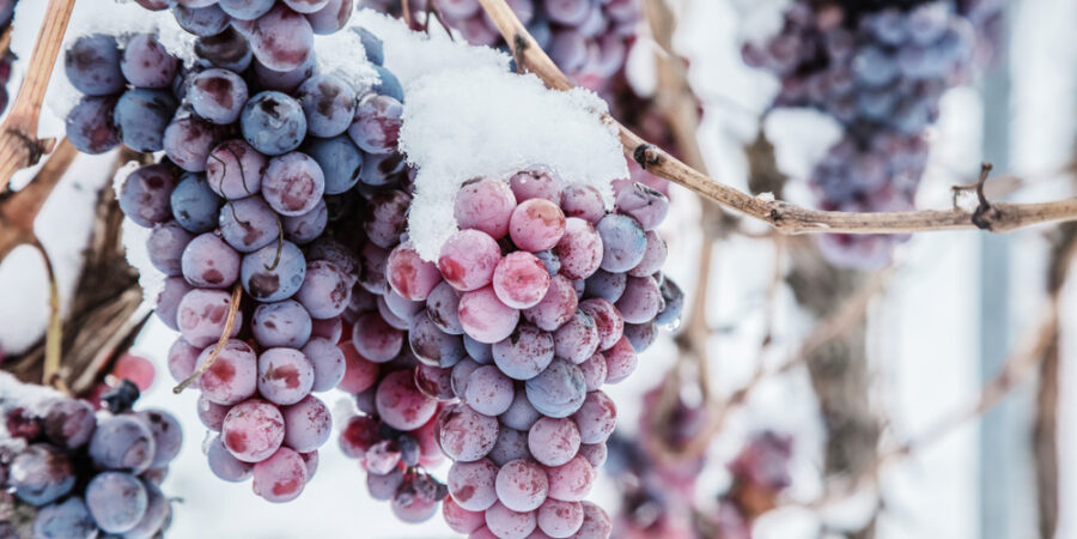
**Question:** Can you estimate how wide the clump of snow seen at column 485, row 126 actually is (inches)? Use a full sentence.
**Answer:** From the image, the width of the clump of snow seen at column 485, row 126 is estimated at 2.0 inches.

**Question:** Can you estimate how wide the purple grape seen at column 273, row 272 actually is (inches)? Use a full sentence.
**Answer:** From the image, the width of the purple grape seen at column 273, row 272 is estimated at 0.6 inches.

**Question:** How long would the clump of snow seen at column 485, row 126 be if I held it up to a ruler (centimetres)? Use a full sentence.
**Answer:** At its longest, the clump of snow seen at column 485, row 126 measures roughly 7.1 centimetres.

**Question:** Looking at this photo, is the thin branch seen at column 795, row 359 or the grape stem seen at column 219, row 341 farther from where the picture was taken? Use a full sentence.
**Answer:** Of the thin branch seen at column 795, row 359 and the grape stem seen at column 219, row 341, the one sitting further away is the thin branch.

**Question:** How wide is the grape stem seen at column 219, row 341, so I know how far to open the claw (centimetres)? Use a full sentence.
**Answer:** Edge to edge, the grape stem seen at column 219, row 341 spans 0.2 centimetres.

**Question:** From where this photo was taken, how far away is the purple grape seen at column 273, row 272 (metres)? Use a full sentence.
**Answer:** Looking through the camera, the purple grape seen at column 273, row 272 is about 0.249 metres away.

